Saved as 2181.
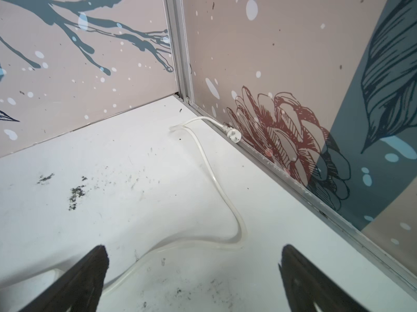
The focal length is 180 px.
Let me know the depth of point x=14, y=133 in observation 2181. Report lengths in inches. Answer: about 15.1 in
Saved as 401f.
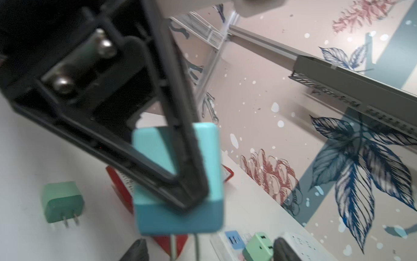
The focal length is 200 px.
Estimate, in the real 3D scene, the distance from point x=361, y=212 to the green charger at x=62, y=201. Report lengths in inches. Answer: about 27.2 in
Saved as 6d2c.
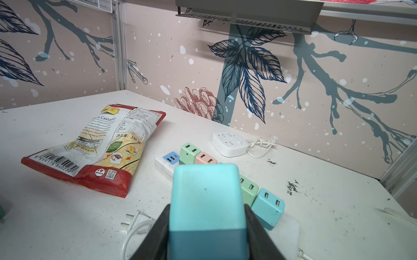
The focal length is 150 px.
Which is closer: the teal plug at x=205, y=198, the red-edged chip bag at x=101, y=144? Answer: the teal plug
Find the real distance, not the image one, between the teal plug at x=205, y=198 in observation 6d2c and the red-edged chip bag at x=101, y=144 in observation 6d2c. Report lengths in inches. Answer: about 13.7 in
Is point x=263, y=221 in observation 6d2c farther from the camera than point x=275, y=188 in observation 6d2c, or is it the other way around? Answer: point x=275, y=188 in observation 6d2c
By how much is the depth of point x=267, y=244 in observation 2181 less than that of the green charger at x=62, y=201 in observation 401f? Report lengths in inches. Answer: 2.2 in
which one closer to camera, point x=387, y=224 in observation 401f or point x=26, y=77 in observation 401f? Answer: point x=26, y=77 in observation 401f
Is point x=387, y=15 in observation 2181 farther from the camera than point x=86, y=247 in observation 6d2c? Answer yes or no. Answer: no
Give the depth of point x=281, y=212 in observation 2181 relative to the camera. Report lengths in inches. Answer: about 9.7 in
